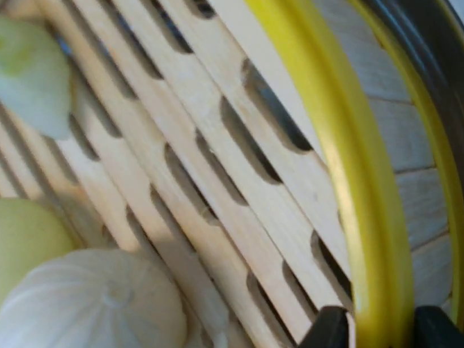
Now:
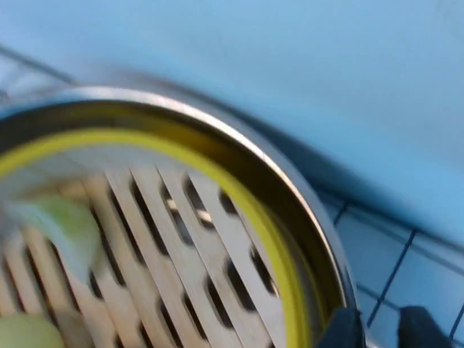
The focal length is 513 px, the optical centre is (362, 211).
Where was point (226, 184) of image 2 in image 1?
out of view
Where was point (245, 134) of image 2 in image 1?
out of view
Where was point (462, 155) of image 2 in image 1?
out of view
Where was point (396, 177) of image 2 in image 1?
out of view
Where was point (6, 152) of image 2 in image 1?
out of view
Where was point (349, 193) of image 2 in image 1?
out of view
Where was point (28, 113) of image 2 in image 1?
out of view
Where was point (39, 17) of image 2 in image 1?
out of view
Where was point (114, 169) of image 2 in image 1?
out of view
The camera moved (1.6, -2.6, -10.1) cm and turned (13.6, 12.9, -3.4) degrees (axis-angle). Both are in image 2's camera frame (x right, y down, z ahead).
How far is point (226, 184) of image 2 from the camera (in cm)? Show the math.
Same point in image 1: out of view, so can't triangulate
Estimated depth ≈ 24.4 cm
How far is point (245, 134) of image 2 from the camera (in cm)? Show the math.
Same point in image 1: out of view, so can't triangulate
Estimated depth ≈ 25.4 cm
